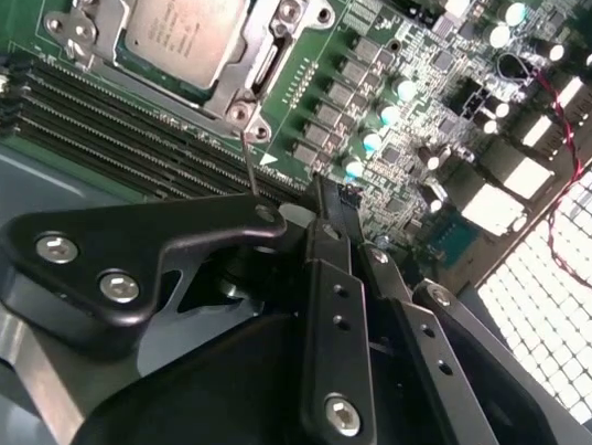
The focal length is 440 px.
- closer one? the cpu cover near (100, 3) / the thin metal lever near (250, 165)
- the cpu cover
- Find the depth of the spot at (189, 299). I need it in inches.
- 4.1 in
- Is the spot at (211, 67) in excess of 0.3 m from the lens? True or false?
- false
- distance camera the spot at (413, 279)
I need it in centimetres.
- 21.6 cm
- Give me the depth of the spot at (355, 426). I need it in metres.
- 0.063 m
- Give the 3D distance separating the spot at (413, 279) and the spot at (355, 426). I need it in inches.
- 6.3 in
